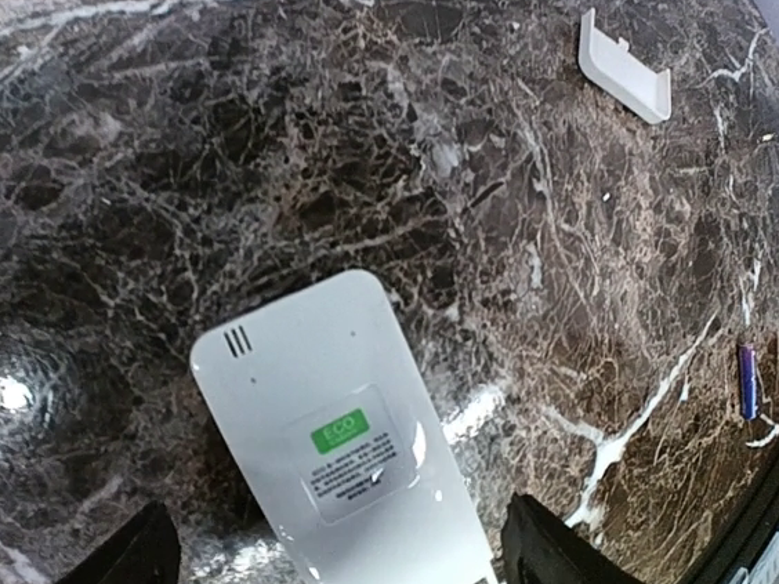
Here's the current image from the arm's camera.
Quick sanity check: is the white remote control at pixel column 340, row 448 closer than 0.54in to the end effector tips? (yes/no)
no

